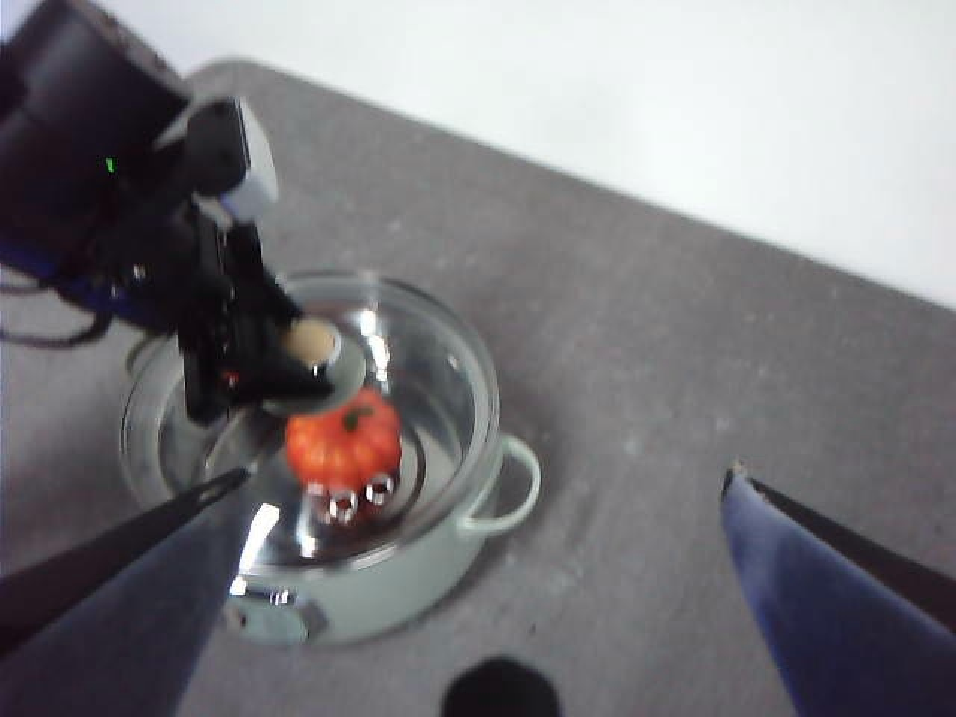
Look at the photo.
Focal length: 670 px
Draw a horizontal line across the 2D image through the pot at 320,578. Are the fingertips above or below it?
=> Above.
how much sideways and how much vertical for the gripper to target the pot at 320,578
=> Left: 9.3 cm; down: 17.6 cm.
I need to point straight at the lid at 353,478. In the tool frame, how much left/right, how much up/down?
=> Left: 9.1 cm; down: 16.9 cm.
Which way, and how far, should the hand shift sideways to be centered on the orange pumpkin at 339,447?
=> Left: 9.9 cm.
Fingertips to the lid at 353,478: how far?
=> 33.8 cm.
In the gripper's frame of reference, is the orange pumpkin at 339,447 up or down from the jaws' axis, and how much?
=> Down: 14.7 cm.
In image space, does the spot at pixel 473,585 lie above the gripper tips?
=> No.
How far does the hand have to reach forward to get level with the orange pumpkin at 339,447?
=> 28.2 cm.
